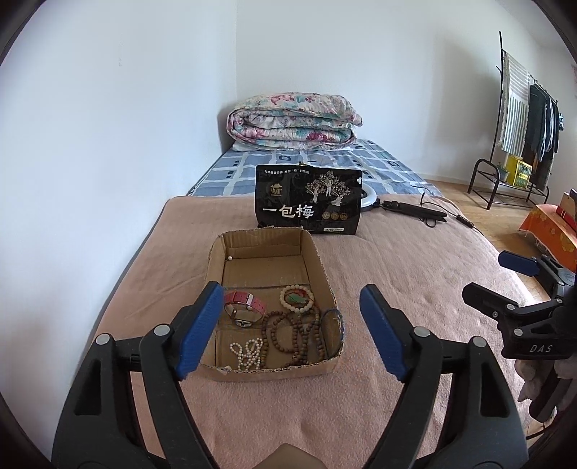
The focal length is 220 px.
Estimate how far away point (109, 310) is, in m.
0.290
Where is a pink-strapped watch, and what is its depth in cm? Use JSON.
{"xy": [245, 307], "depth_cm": 28.2}
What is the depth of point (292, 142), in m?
1.154
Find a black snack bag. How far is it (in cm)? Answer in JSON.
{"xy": [308, 198], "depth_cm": 48.3}
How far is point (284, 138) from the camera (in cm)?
113.3
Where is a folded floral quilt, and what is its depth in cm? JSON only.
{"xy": [292, 121], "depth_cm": 109.8}
